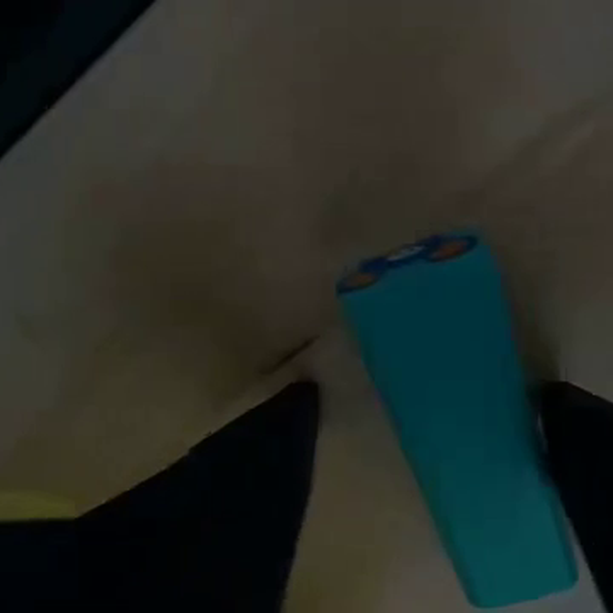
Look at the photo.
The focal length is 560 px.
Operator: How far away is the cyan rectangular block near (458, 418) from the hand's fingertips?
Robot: Approx. 2 centimetres
